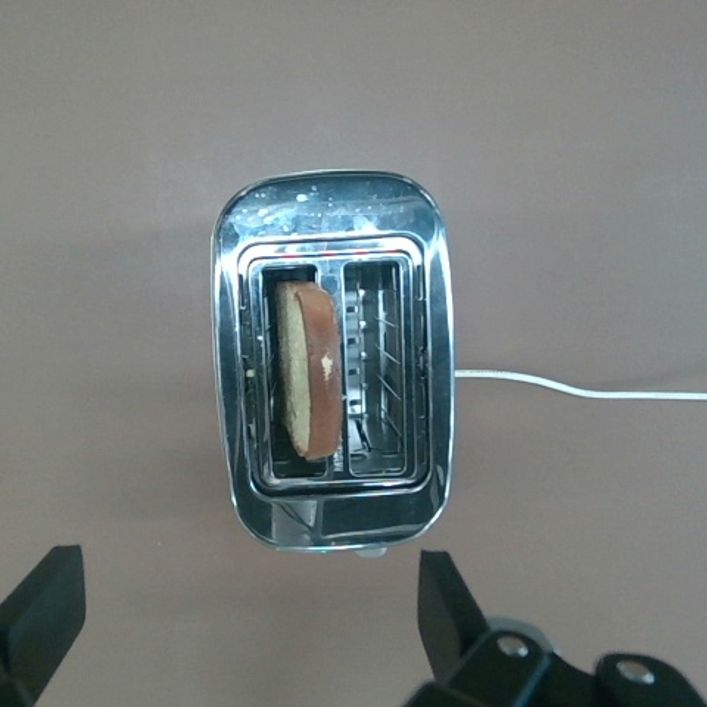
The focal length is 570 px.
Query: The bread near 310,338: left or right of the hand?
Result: right
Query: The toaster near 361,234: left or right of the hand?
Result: right
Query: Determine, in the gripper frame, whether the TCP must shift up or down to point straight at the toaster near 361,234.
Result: up
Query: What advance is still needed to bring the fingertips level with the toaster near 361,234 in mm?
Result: 204
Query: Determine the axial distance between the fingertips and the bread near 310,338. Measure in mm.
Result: 155
